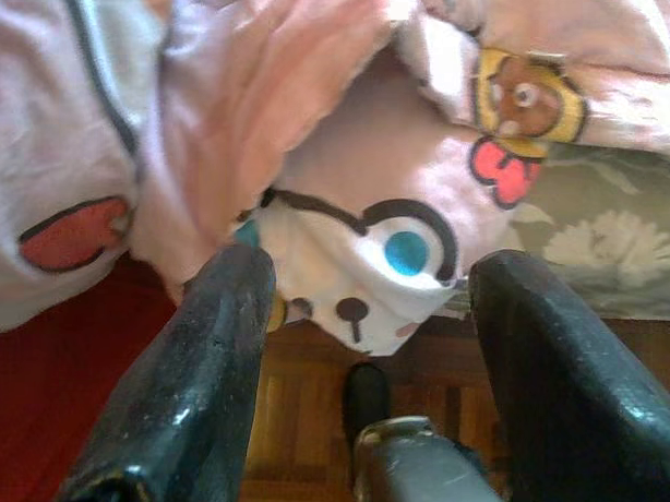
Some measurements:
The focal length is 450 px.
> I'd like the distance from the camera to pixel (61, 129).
approx. 19.6 centimetres
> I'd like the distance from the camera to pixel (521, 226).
approx. 26.3 centimetres
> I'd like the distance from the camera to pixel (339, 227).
approx. 22.8 centimetres
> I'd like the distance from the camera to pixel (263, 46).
approx. 20.4 centimetres
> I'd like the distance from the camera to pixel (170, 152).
approx. 23.3 centimetres
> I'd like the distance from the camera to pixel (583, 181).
approx. 25.9 centimetres
